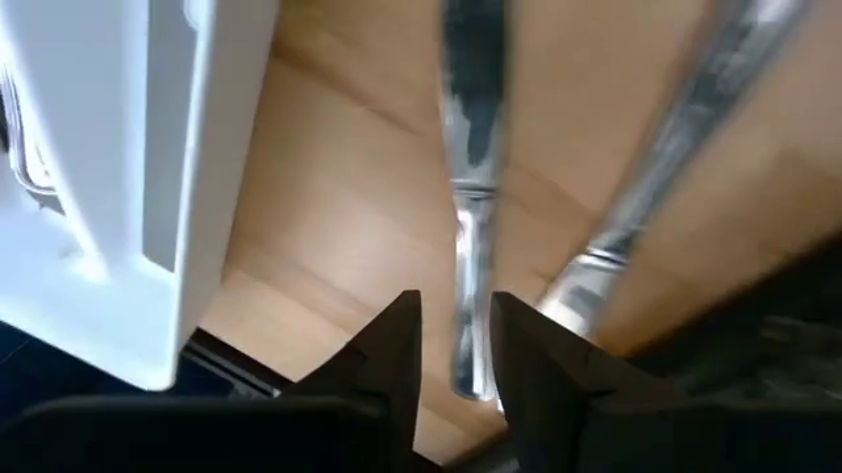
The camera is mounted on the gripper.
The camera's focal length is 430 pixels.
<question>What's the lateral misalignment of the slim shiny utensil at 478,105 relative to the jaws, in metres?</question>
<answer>right 0.008</answer>
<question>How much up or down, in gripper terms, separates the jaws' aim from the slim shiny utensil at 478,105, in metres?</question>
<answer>up 0.047</answer>
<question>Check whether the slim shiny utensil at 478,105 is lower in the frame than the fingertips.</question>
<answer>no</answer>
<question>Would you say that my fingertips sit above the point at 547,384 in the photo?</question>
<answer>yes</answer>
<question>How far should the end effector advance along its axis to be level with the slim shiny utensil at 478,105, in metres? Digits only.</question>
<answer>0.039</answer>
